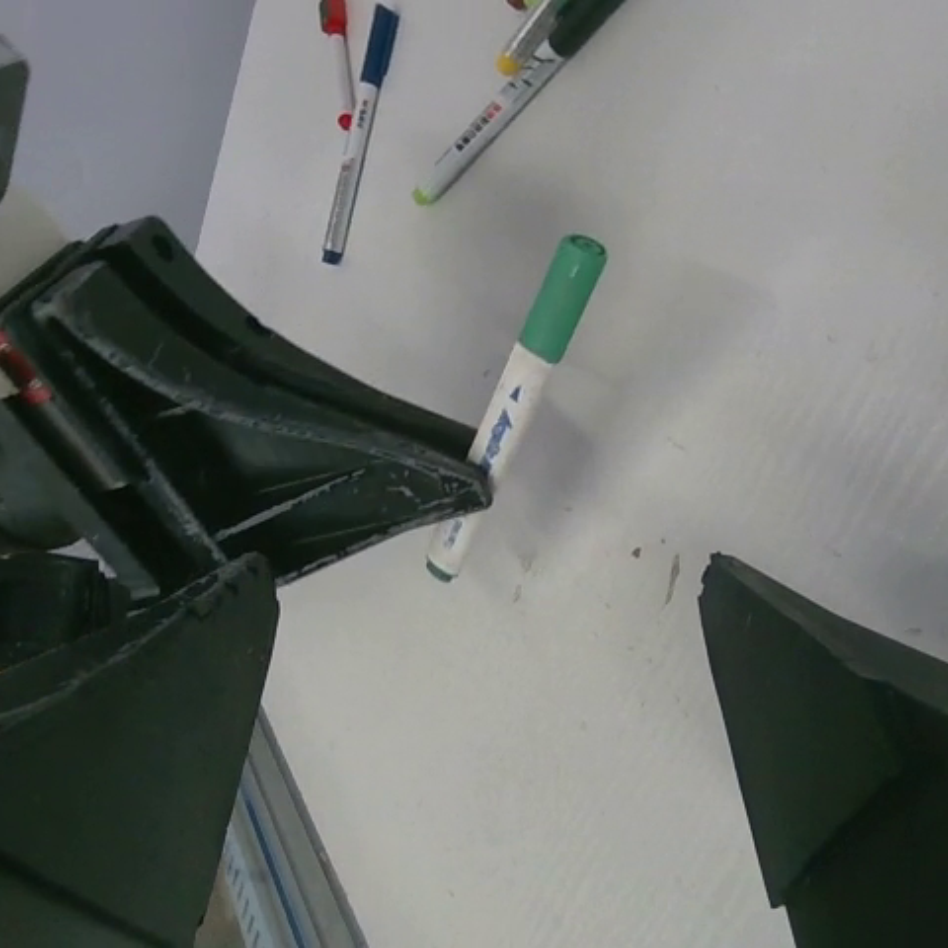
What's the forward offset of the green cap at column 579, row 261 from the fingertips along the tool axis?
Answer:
roughly 7.3 cm
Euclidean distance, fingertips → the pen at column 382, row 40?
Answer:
roughly 37.1 cm
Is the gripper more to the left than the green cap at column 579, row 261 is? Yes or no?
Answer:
yes
